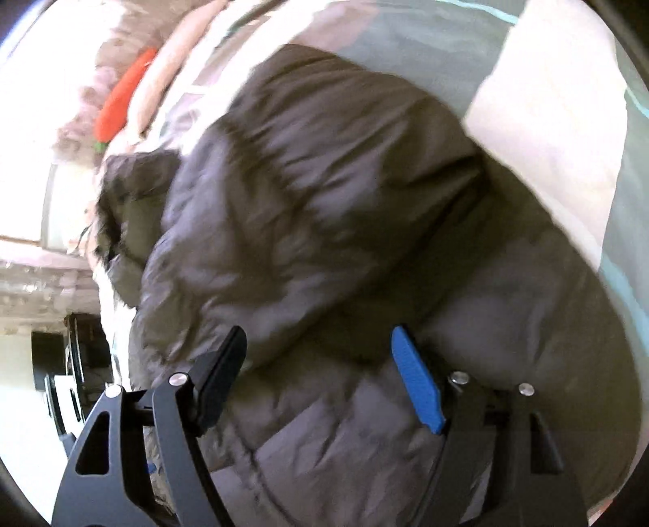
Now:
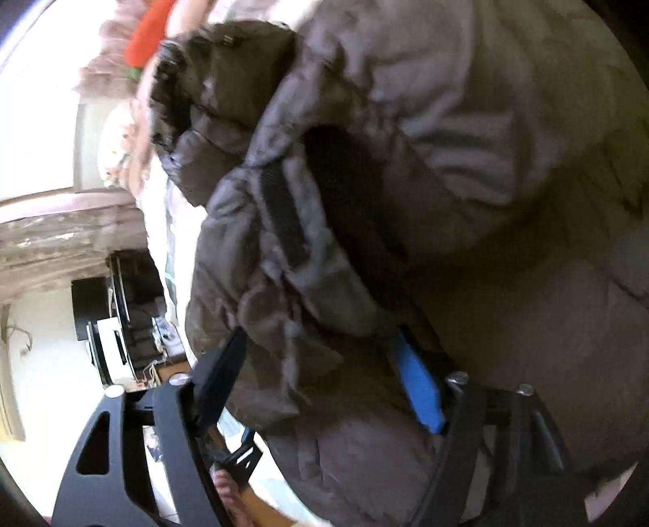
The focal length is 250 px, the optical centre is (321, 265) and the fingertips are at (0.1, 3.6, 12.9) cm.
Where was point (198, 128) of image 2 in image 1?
[119, 259]
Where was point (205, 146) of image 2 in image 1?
[125, 273]
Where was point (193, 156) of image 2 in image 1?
[119, 276]
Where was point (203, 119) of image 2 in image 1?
[121, 254]
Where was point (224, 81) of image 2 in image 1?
[130, 223]
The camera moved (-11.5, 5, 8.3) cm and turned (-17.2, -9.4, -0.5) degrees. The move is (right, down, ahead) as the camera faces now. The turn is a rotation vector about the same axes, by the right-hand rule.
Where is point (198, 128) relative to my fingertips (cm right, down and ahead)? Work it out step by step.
Same point in image 1: (119, 259)
Lens distortion: too large to triangulate
Depth ≈ 23.1 cm
Right of the camera ≈ -14.2 cm
Down from the camera ≈ -15.8 cm
Offset = (right, down, depth) − fingertips = (-14.2, -15.8, 23.1) − (0.1, 3.6, 12.9) = (-14.3, -19.4, 10.2) cm
Between the fingers? no
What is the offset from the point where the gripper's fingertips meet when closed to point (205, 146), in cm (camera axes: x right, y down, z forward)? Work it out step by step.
Same point in image 1: (125, 273)
Lens distortion: too large to triangulate
Depth ≈ 24.1 cm
Right of the camera ≈ -13.4 cm
Down from the camera ≈ -13.6 cm
Offset = (right, down, depth) − fingertips = (-13.4, -13.6, 24.1) − (0.1, 3.6, 12.9) = (-13.5, -17.2, 11.2) cm
Between the fingers? no
